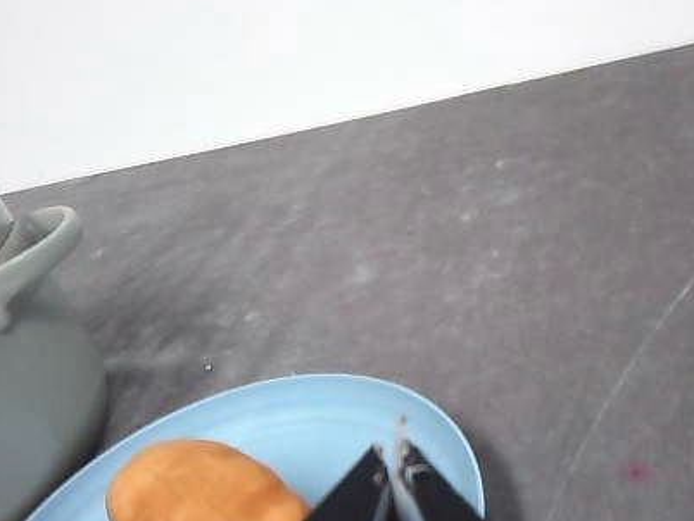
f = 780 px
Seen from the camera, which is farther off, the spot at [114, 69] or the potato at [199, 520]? spot at [114, 69]
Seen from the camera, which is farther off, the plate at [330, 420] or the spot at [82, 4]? spot at [82, 4]
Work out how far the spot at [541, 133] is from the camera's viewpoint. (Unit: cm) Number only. 61.0
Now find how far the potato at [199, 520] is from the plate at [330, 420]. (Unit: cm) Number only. 10.7
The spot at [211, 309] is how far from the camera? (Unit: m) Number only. 0.518
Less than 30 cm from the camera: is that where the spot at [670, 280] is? nope
